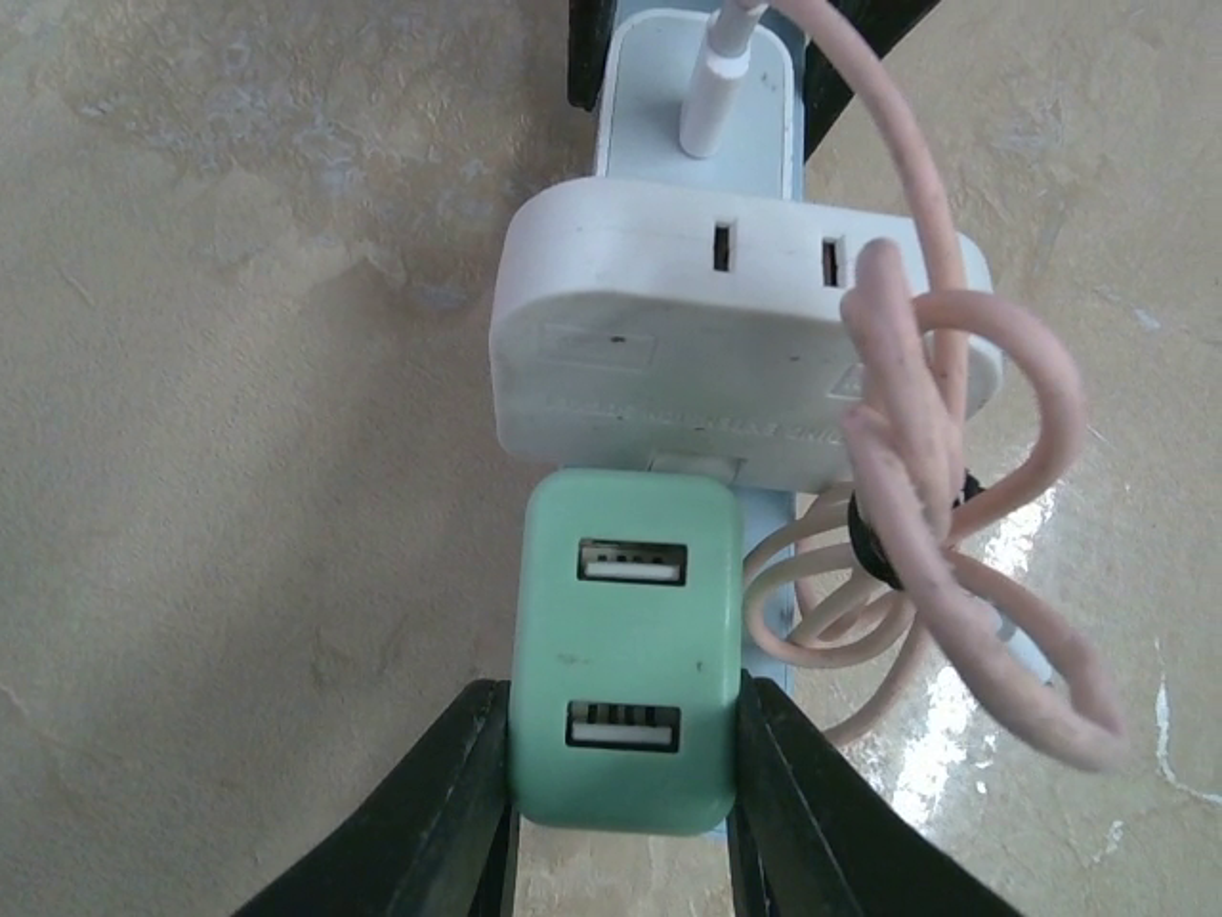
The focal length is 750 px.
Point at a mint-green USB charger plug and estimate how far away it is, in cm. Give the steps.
Pixel: (631, 600)
Opposite edges: (618, 830), (634, 473)
Apparent size = sqrt((634 - 618)^2 + (830 - 473)^2) = 357 px
True size ≈ 4.0 cm
Depth = focal length * true size / apparent size = 750 * 4.0 / 357 = 8.4 cm
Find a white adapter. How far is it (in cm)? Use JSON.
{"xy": [669, 333], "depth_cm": 8.8}
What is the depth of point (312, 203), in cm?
17.4
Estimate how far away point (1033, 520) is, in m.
0.173
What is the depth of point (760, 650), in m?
0.121
